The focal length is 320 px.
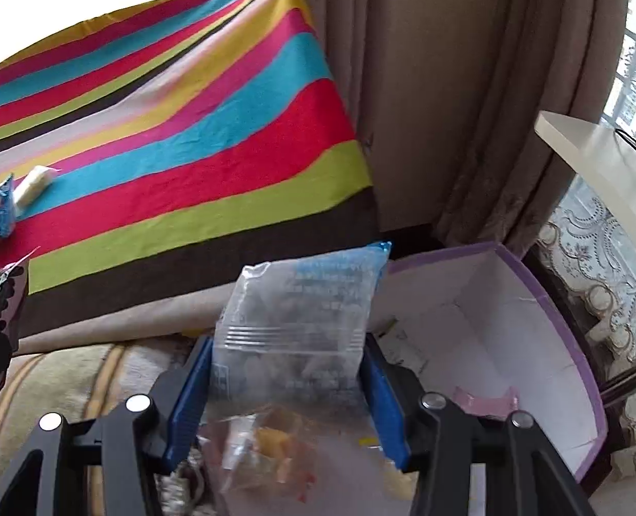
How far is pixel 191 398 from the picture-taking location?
81 millimetres

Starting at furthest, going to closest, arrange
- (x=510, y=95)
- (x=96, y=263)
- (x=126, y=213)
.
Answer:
(x=510, y=95) → (x=126, y=213) → (x=96, y=263)

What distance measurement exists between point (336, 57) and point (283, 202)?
1.172 feet

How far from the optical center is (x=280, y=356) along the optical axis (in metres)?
0.095

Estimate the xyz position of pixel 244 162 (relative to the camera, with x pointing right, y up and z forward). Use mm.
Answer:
(-69, 92, 285)

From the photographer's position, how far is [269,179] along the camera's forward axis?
27.3cm

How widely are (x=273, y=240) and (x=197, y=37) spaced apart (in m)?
0.417

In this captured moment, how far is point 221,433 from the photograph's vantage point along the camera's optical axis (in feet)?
0.586

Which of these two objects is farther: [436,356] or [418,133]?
[418,133]

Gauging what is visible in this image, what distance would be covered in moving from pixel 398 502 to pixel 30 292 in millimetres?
382

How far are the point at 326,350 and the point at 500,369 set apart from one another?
0.326 m

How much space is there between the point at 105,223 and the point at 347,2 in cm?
46.9

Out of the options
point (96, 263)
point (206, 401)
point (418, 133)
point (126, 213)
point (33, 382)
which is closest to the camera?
point (206, 401)

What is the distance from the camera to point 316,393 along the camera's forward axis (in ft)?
0.304

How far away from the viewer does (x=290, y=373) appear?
9.4 centimetres

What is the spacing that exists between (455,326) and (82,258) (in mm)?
402

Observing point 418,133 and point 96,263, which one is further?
point 418,133

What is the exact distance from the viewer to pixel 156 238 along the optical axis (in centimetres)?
23.0

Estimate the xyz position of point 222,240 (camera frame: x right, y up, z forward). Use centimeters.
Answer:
(-7.3, 1.4, 23.2)

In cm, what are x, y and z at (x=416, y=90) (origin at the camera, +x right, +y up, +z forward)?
(22.3, 36.4, 59.9)

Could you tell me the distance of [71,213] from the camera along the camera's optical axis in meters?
0.242

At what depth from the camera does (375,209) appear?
245mm

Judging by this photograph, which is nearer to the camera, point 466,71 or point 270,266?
point 270,266
